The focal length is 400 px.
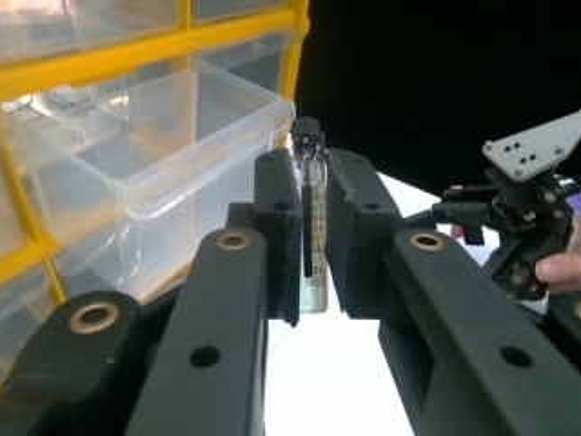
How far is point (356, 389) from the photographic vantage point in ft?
1.024

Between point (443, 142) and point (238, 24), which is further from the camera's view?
point (443, 142)

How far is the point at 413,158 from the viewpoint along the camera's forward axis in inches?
45.00

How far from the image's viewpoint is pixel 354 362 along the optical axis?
33.0 cm

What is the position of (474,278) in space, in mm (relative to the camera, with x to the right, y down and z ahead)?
(32, 11, 70)

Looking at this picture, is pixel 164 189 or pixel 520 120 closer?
pixel 164 189

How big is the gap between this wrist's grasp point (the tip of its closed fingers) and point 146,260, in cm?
12.1

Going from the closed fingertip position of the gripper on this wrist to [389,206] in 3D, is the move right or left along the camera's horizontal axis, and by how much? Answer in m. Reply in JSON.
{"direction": "right", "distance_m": 0.019}

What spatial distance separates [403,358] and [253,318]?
36 millimetres

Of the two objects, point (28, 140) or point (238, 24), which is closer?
point (28, 140)

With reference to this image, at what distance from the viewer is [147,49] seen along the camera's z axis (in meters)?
0.223

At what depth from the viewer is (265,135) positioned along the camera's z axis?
0.211m

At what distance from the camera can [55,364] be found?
0.054 meters

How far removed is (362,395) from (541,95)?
91.9 cm

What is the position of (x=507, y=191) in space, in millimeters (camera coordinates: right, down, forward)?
(175, -21, 320)

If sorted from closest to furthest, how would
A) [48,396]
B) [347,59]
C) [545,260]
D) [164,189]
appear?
[48,396], [164,189], [545,260], [347,59]

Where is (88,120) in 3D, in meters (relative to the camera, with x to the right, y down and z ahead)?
(-0.110, -0.053, 0.211)

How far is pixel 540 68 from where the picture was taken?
900mm

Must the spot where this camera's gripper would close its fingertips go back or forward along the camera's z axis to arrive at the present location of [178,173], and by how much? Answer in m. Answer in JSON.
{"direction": "forward", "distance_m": 0.058}

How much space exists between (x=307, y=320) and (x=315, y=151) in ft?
0.898

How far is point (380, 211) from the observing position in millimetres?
84

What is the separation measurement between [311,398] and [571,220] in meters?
0.246

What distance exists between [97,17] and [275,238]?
17.8 cm

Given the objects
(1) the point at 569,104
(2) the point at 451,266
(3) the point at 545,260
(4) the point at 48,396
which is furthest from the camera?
(1) the point at 569,104

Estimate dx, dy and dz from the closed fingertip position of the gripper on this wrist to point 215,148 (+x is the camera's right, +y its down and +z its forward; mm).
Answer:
(-37, -28, 74)

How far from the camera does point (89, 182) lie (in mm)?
158
